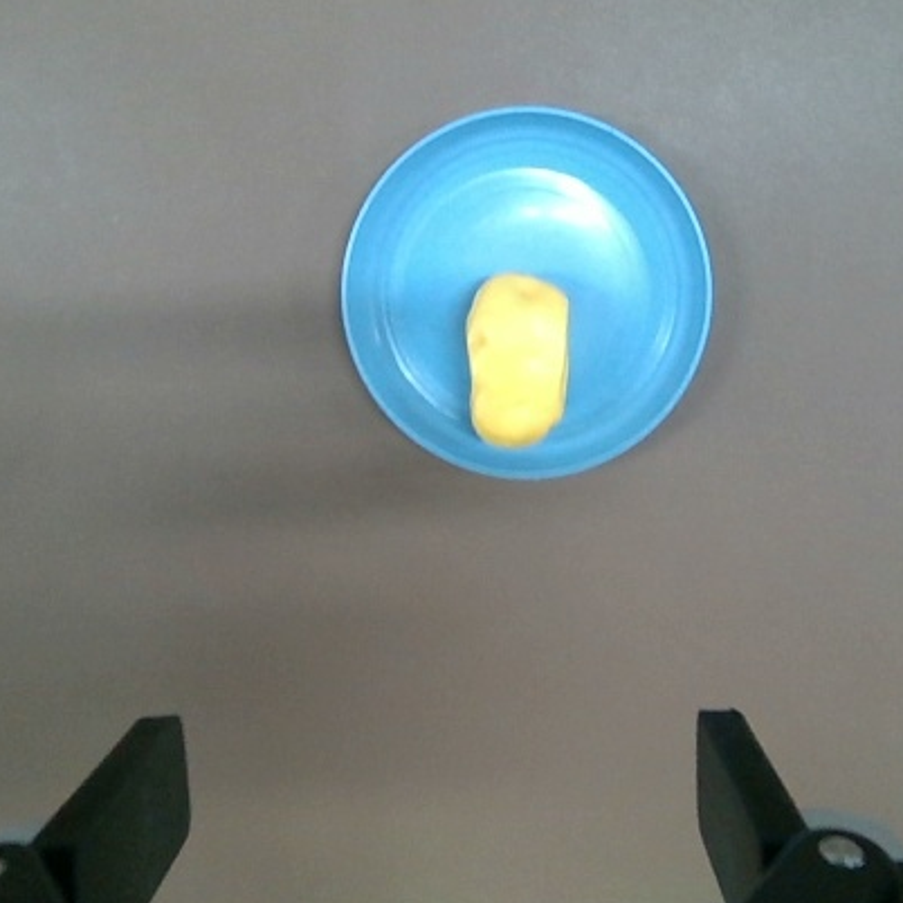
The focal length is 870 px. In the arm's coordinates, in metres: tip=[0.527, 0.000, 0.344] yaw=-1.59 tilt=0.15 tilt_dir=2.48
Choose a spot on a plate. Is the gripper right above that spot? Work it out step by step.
Plate: at (531, 189)
Going straight down, the gripper lands at: (521, 397)
Offset right in the picture ≈ 0.004 m
Offset up in the picture ≈ 0.104 m
Picture right, in the arm's axes = (cos(yaw), sin(yaw)) = (cos(-1.59), sin(-1.59)) = (-0.019, -1.000)
Picture up, in the arm's axes = (-sin(yaw), cos(yaw)) = (1.000, -0.019)
Move = offset right · picture right + offset up · picture up = 0.004 · (-0.019, -1.000) + 0.104 · (1.000, -0.019) = (0.104, -0.006) m
New position = tip + move = (0.527, 0.000) + (0.104, -0.006) = (0.631, -0.006) m
Length of the move = √(0.104² + (-0.006)²) = 0.104 m
Lined up (within 0.02 m)? 0.104 ≥ 0.02, so no
